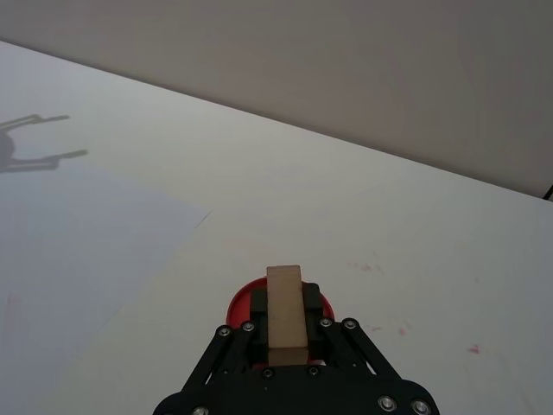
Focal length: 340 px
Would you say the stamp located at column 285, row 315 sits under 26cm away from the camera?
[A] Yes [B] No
[A] Yes
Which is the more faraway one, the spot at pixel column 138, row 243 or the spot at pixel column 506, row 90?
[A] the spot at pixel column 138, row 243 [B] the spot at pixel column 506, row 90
[B] the spot at pixel column 506, row 90
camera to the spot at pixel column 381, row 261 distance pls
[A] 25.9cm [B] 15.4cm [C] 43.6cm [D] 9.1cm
[A] 25.9cm
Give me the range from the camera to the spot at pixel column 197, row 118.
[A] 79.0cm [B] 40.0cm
[B] 40.0cm
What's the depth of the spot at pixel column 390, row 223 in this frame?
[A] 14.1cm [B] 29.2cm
[B] 29.2cm
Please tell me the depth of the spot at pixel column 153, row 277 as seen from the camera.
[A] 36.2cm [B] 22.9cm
[B] 22.9cm
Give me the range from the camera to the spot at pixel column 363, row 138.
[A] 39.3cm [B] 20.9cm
[A] 39.3cm
